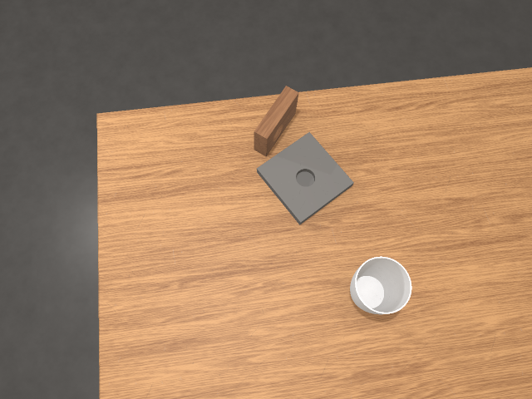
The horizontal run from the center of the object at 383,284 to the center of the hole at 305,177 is 215 mm.
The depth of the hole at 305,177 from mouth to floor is 12 mm.
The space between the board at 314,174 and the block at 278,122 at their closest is 13 mm.
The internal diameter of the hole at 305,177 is 33 mm.
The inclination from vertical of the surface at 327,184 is 90°.
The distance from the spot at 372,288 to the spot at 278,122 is 313 mm.
